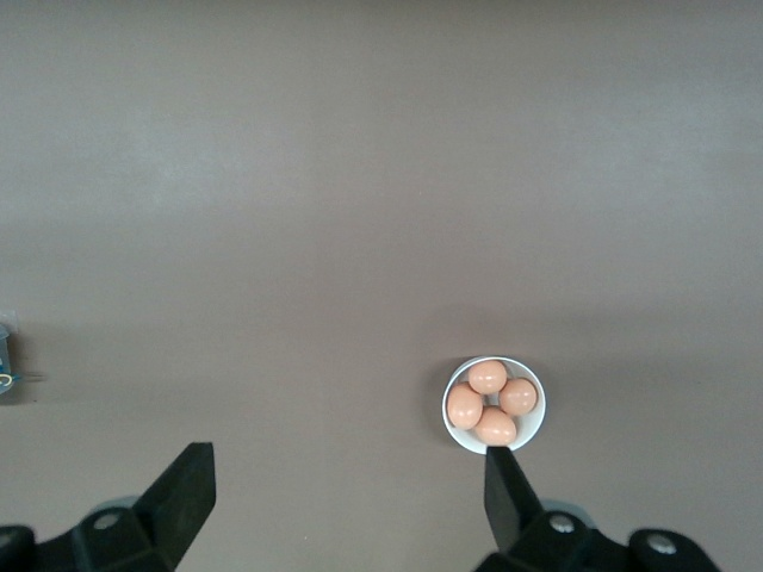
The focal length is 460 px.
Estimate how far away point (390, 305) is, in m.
0.556
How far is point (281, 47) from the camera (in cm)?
51.4
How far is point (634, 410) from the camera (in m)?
0.572
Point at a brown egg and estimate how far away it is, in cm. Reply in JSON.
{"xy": [496, 429], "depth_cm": 51.9}
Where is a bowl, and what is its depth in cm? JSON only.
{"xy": [528, 423], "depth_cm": 53.3}
